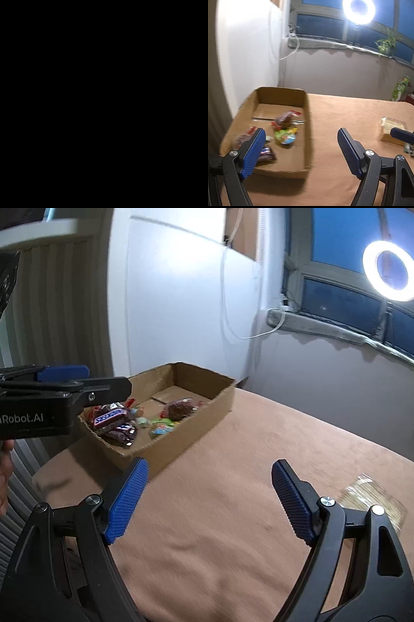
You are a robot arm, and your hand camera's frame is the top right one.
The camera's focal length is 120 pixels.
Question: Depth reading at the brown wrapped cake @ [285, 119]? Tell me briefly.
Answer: It's about 28.3 centimetres away.

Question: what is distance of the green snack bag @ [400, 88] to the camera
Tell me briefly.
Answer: Depth: 90.7 centimetres.

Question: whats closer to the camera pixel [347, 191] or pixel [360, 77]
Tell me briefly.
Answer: Pixel [347, 191], I think.

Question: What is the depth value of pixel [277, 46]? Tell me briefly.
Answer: I'd say 64.6 centimetres.

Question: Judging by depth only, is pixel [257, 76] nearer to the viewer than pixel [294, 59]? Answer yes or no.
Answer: Yes

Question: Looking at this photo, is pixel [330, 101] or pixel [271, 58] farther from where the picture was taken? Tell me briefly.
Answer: My answer is pixel [271, 58].

